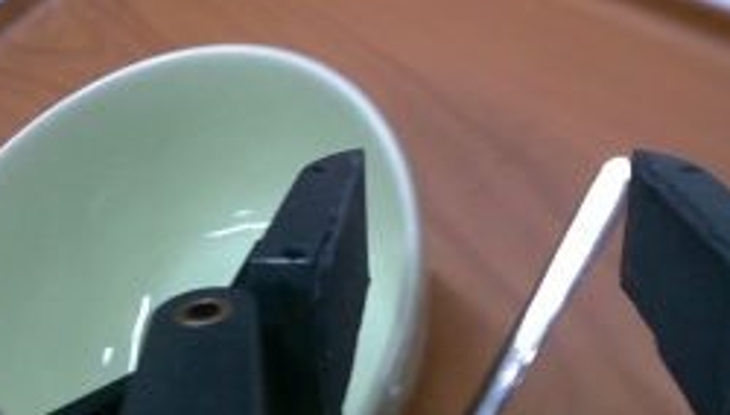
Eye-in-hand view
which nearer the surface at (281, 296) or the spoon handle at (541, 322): the surface at (281, 296)
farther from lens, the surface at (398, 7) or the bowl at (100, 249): the surface at (398, 7)
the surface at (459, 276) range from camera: 7.0 in
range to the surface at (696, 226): 3.0 in
